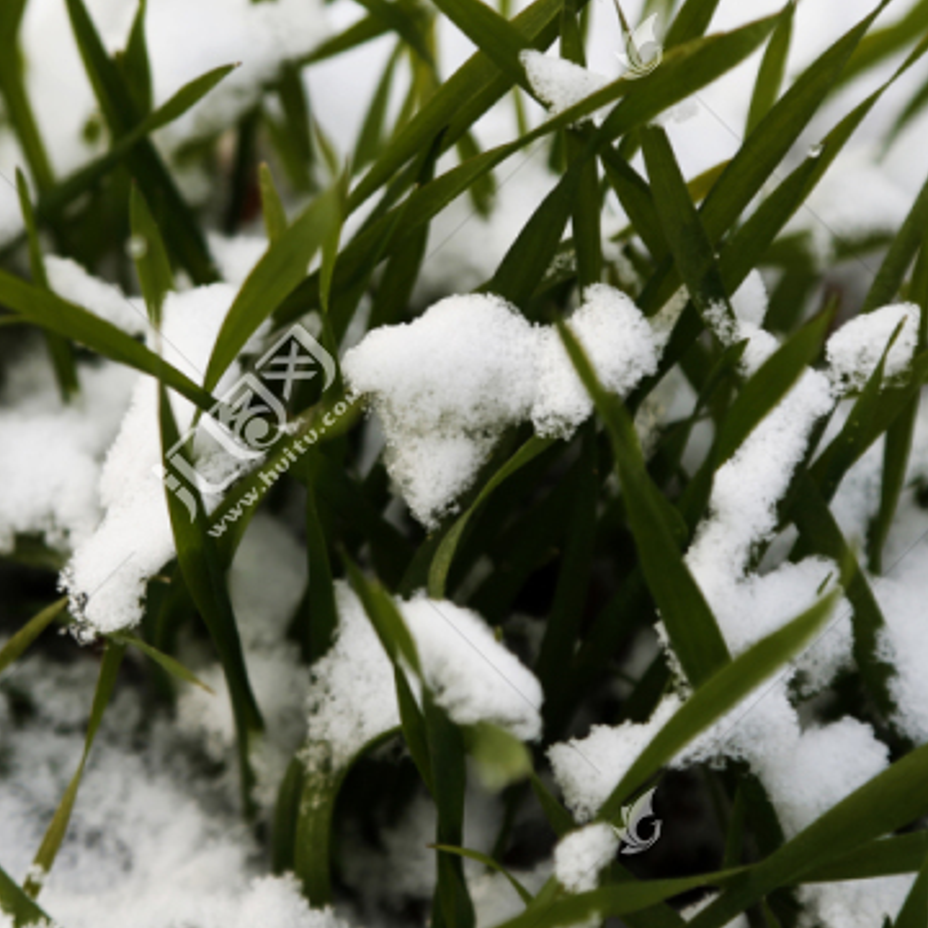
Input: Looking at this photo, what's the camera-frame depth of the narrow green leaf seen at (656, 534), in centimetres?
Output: 18 centimeters
